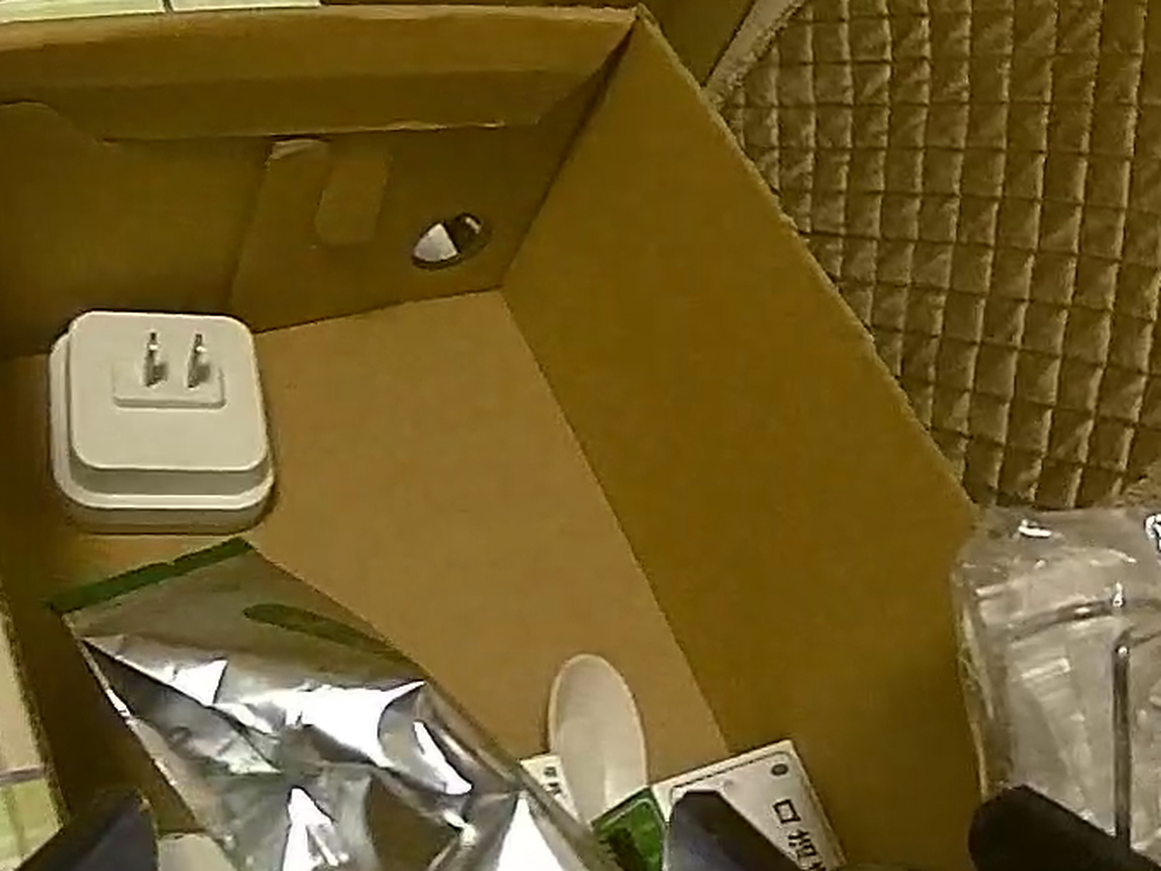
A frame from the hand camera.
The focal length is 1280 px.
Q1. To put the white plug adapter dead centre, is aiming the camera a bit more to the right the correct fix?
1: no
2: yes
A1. 1

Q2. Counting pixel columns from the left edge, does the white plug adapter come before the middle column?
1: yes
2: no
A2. 1

